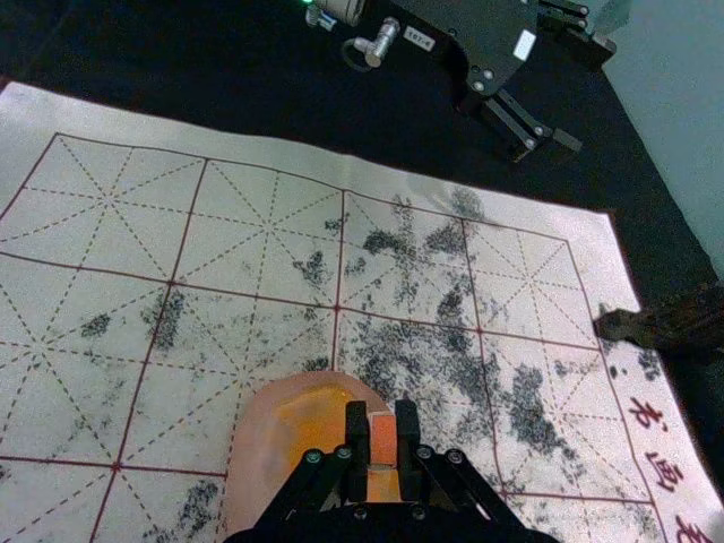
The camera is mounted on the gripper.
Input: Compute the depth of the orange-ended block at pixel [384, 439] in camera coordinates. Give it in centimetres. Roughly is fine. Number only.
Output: 15
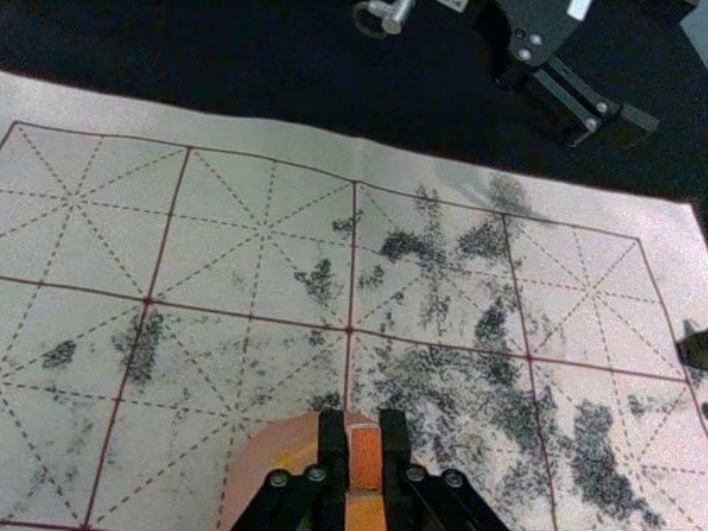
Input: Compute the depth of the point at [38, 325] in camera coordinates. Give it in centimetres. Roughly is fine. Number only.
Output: 24
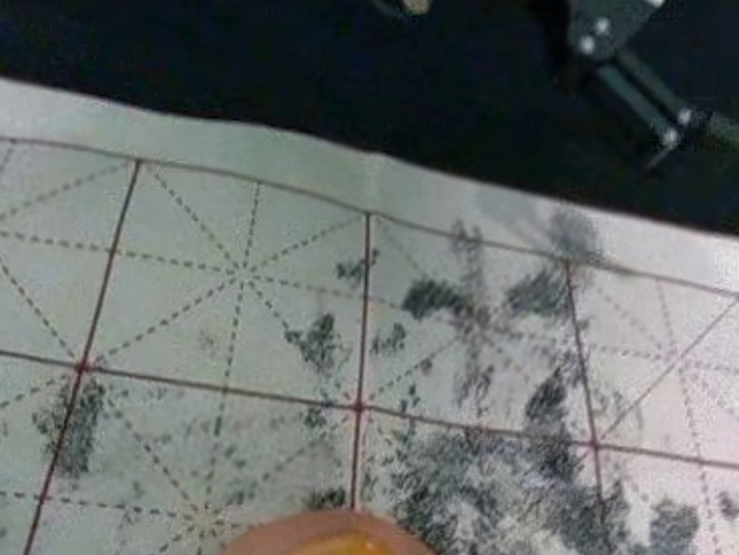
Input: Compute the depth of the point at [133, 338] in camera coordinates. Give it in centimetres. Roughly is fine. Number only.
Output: 29
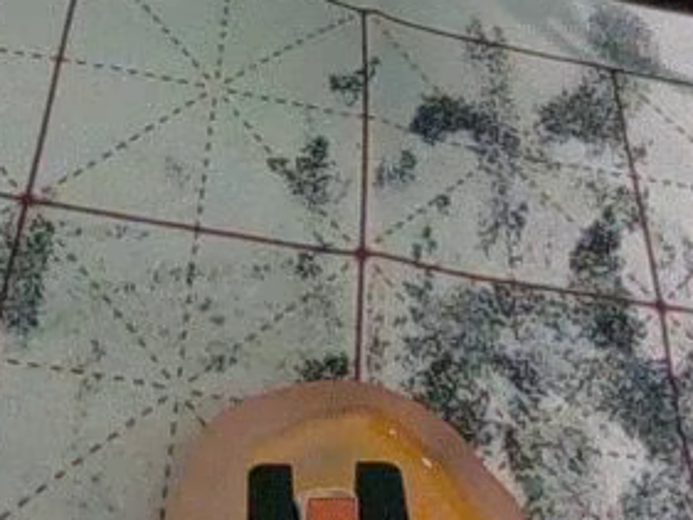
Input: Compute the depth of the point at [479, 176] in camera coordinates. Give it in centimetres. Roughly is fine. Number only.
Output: 32
